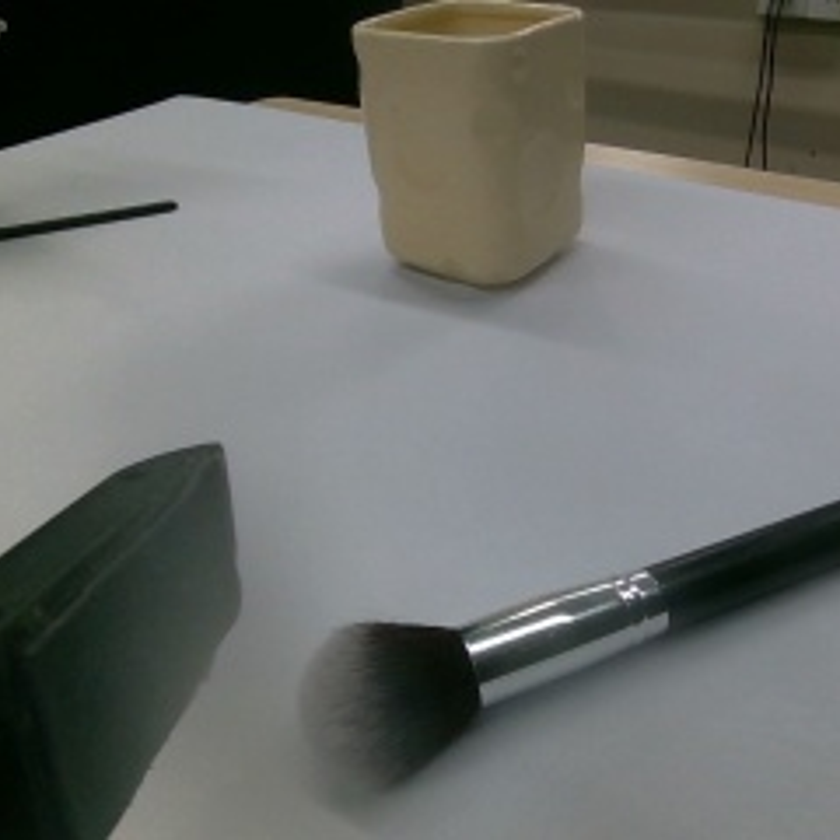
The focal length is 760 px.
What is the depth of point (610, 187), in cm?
45.4
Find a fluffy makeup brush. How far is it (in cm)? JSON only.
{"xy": [614, 603], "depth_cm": 18.6}
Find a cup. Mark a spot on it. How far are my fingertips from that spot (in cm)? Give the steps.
Where the fingertips would meet: pixel (590, 463), depth: about 11.2 cm
Cup: pixel (474, 141), depth: about 30.6 cm
Ahead = object depth - fingertip depth = 30.6 - 11.2 = 19.4 cm
Right of the fingertips: about -3.2 cm
Down from the fingertips: about -11.8 cm
Total distance = sqrt(ahead^2 + right^2 + down^2) = sqrt(19.4^2 + (-3.2)^2 + (-11.8)^2) = 22.9 cm
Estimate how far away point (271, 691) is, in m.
0.189
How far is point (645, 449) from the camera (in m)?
0.259
